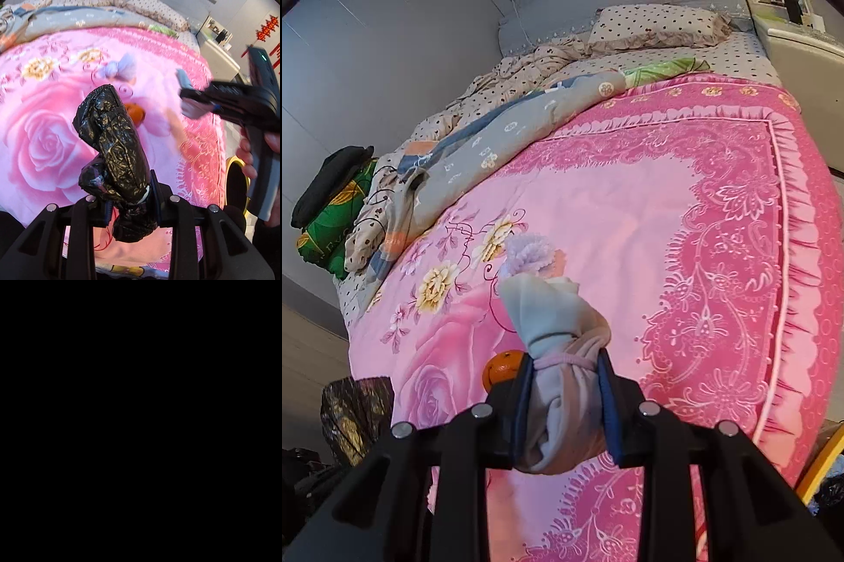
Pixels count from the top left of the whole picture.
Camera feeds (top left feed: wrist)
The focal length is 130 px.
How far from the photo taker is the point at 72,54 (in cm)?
29.2

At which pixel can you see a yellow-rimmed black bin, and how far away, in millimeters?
(236, 183), 435 millimeters

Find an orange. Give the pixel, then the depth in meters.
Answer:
(135, 111), 0.221 meters

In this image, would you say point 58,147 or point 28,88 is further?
point 28,88

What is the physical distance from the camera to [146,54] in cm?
41.3

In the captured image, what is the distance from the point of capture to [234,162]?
1.440 ft

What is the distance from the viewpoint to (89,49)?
326 millimetres

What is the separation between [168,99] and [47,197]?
32.6 cm

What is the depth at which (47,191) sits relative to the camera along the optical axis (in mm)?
139

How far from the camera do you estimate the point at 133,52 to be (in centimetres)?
38.9

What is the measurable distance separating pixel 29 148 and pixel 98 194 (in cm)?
16.7

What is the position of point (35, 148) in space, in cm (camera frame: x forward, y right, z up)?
(15.6, -15.9, -1.4)

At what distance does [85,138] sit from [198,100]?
16.5 centimetres

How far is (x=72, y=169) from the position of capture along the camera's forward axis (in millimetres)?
166

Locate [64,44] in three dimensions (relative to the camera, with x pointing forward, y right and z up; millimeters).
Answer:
(304, -248, 325)

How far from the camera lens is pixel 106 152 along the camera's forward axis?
7.3 centimetres

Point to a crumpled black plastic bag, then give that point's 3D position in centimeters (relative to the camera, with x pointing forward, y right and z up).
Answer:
[113,137], at (7.5, -1.5, 0.1)

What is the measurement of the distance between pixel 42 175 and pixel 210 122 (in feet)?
1.338

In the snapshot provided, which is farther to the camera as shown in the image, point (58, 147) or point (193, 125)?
point (193, 125)

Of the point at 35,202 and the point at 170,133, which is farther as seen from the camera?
the point at 170,133
